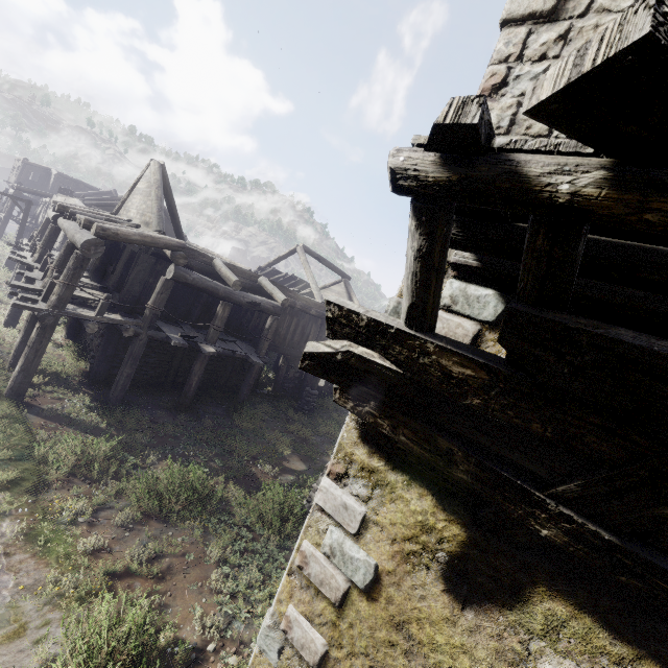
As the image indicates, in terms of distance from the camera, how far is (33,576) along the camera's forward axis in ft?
16.1

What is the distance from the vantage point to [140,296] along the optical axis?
1252cm

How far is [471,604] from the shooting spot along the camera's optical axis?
3326mm

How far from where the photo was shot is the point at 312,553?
428 centimetres

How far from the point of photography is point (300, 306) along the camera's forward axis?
57.8ft

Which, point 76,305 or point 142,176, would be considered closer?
point 76,305

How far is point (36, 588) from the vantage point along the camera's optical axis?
476 centimetres

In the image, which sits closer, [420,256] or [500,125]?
[420,256]

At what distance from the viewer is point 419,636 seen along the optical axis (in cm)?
354

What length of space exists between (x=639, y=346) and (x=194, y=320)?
565 inches

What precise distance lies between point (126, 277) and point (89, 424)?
6701 mm

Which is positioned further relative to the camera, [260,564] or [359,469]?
[260,564]

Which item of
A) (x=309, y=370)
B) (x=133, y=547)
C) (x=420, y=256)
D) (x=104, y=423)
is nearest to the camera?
(x=420, y=256)

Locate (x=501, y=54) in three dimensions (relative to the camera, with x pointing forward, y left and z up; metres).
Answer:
(3.84, -1.93, 3.21)

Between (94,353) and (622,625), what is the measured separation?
15503 mm

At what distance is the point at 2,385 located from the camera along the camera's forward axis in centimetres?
995

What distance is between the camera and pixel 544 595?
3035 millimetres

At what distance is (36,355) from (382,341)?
35.3 ft

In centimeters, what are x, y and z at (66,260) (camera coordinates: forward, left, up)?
(1105, 885, 243)

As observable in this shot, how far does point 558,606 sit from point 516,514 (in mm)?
976

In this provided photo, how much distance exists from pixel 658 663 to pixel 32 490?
9.22 m

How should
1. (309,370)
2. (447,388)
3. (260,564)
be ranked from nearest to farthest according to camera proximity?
(447,388) → (309,370) → (260,564)

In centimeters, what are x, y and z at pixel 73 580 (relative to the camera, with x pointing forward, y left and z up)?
(503, 392, -372)
